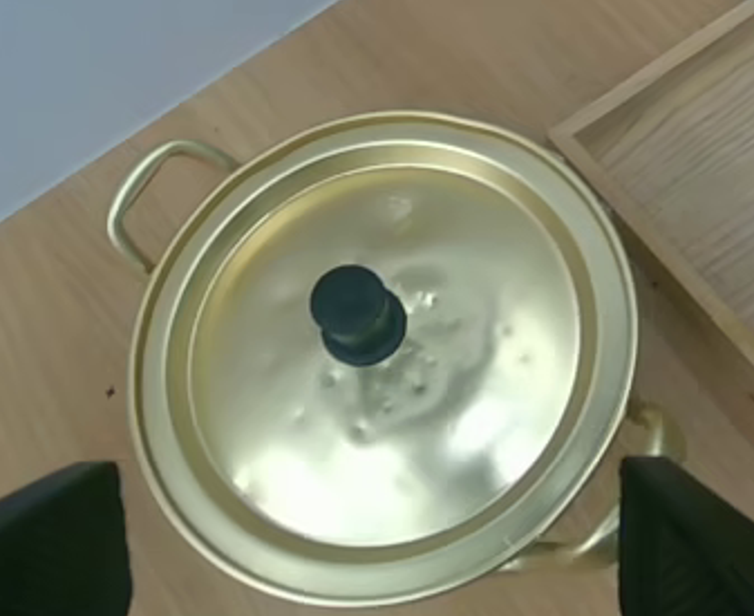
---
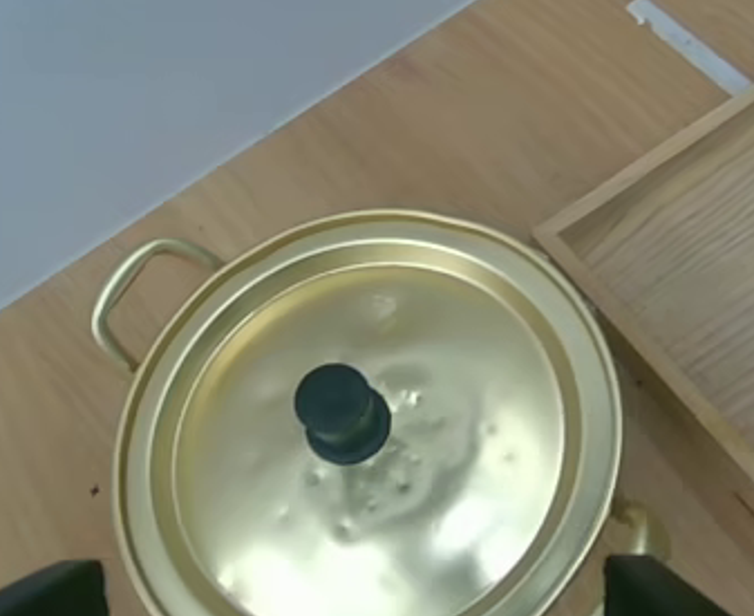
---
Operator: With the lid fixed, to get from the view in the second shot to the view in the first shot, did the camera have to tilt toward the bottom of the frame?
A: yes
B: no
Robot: A
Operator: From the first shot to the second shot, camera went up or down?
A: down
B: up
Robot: B
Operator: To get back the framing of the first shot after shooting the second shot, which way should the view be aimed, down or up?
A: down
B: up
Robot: A
